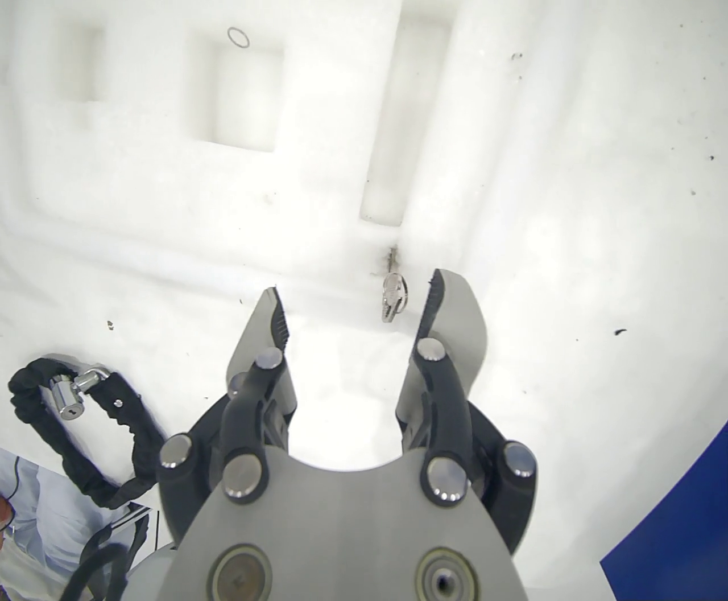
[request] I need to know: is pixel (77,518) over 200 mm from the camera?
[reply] yes
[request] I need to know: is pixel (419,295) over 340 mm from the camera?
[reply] no
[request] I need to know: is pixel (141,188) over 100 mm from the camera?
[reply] yes
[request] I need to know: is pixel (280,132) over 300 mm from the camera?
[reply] no
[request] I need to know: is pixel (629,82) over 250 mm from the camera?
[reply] no
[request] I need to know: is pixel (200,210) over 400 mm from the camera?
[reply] no
